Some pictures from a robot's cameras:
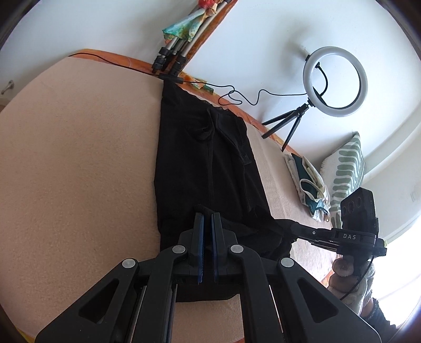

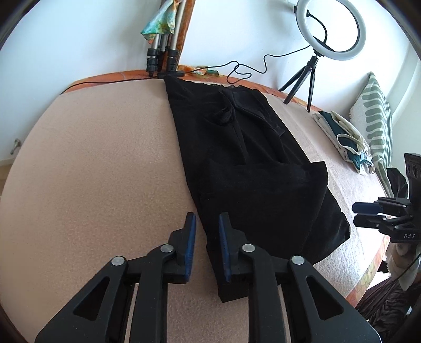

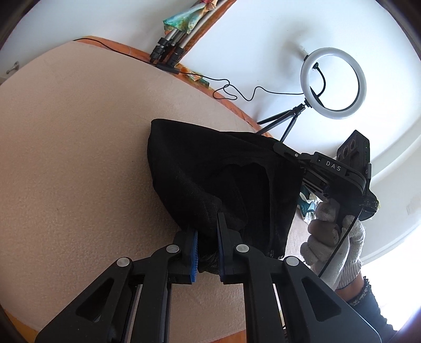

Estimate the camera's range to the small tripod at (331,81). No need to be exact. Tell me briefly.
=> The small tripod at (331,81) sits about 41 cm away.
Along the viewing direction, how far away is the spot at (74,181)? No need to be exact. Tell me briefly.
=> 12 cm from the camera.
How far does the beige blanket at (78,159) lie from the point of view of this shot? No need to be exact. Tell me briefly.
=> It's roughly 13 cm from the lens.
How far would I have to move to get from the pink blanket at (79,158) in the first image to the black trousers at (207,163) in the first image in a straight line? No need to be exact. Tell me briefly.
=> Straight line: 19 cm.
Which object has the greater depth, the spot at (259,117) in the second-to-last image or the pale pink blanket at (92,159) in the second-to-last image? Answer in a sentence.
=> It would be the spot at (259,117) in the second-to-last image.
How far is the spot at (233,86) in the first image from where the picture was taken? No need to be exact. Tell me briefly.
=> 48 cm from the camera.
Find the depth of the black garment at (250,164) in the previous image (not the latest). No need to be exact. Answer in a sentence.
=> The camera is 20 cm from the black garment at (250,164) in the previous image (not the latest).
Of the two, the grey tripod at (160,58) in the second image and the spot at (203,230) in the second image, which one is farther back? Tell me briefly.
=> The grey tripod at (160,58) in the second image.
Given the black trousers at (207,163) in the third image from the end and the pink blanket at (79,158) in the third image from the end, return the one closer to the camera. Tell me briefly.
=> Should be the pink blanket.
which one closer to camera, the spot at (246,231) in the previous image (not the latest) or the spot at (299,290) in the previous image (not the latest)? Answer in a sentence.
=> The spot at (299,290) in the previous image (not the latest) is closer to the camera.
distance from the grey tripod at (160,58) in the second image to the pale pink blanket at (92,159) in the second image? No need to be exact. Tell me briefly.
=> It comes to 32 cm.
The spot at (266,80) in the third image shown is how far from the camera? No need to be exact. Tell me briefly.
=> I'd say 46 cm.
